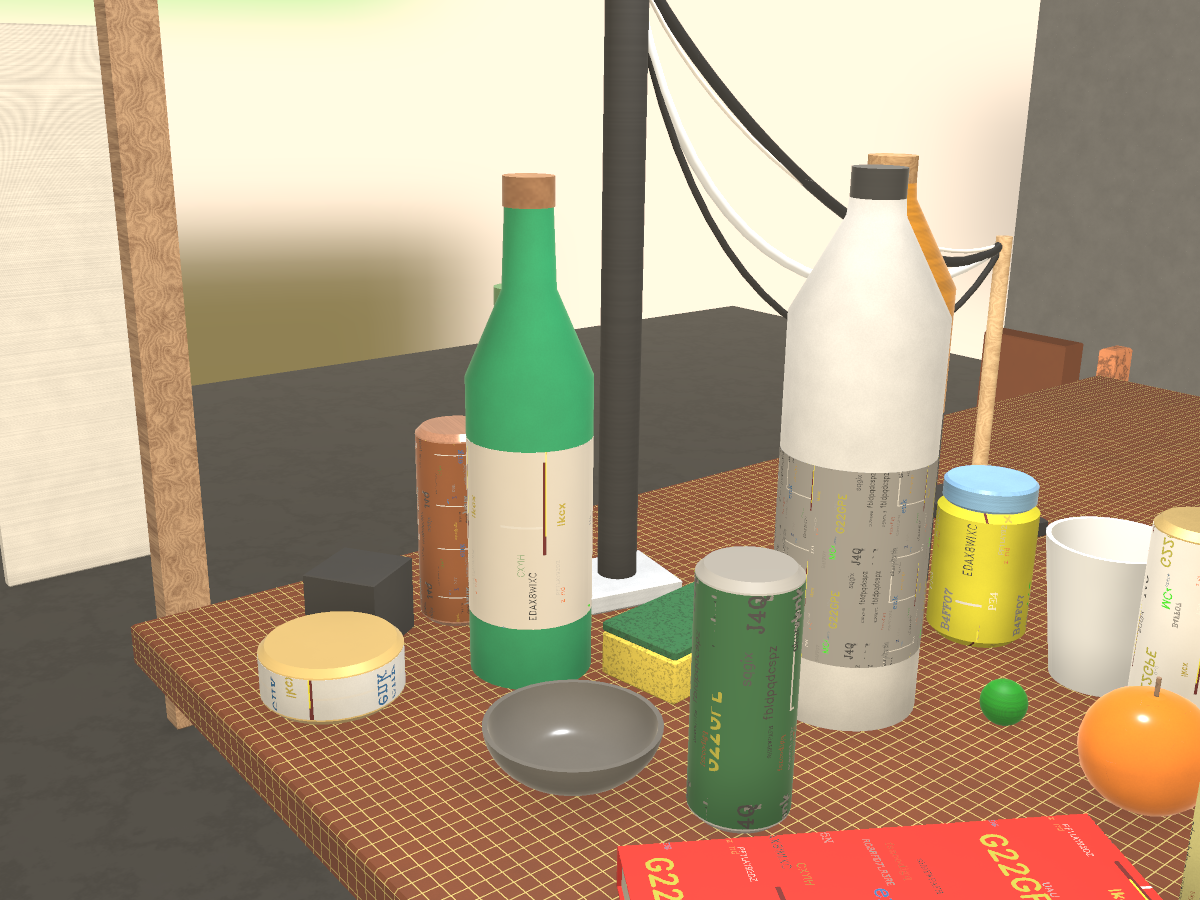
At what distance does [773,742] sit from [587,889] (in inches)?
4.37

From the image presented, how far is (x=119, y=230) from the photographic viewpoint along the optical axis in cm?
222.3

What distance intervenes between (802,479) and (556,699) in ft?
0.604

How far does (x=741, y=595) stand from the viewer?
56.8cm

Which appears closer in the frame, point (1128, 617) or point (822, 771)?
point (822, 771)

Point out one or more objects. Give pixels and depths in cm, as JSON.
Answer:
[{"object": "bottle", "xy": [863, 456], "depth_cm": 65.6}]

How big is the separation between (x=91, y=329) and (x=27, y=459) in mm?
362

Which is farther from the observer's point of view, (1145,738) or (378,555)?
(378,555)

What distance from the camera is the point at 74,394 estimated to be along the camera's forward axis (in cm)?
313.3

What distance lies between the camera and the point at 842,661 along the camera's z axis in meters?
0.693

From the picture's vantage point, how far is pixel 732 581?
1.876 ft

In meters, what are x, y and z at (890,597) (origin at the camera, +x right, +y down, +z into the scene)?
(0.160, 0.081, 0.683)

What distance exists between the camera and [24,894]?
199.5 centimetres

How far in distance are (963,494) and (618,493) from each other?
0.748 feet

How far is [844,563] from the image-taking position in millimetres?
676

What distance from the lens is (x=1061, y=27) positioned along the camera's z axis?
3599 mm

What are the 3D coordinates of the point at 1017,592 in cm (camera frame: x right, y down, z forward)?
(26.8, 9.2, 79.5)

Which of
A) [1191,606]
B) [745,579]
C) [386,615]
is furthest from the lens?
[386,615]
